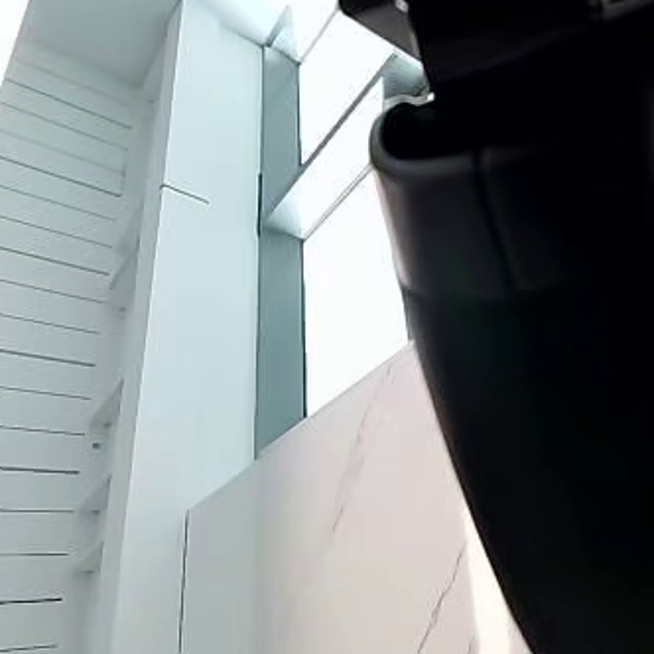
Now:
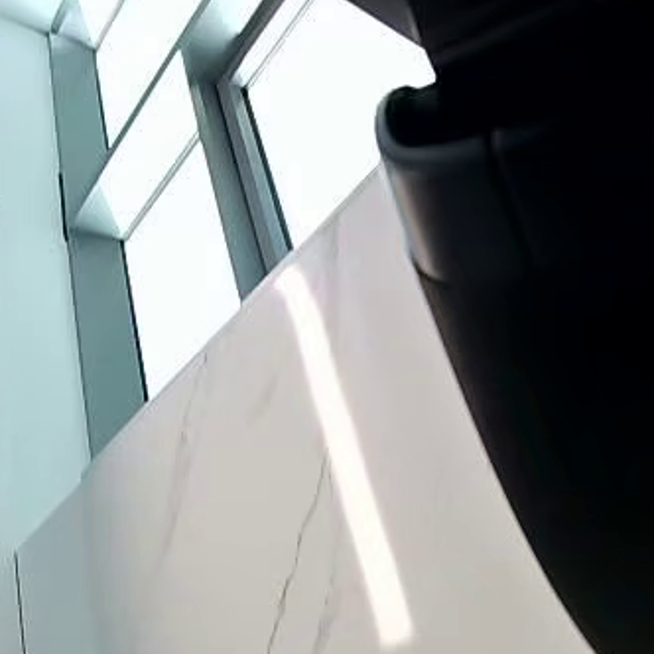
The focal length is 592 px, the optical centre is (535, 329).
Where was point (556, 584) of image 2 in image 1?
on the gripper
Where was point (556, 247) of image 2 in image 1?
on the gripper
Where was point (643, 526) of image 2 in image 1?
on the gripper
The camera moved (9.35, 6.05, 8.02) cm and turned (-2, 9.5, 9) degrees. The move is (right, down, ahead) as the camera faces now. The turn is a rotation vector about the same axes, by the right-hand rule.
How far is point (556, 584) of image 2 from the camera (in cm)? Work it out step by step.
Match in image 1: it moves with the camera, so can't triangulate
Depth by eye ~ 6.8 cm
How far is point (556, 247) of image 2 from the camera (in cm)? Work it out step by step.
Match in image 1: it moves with the camera, so can't triangulate
Depth by eye ~ 4.9 cm
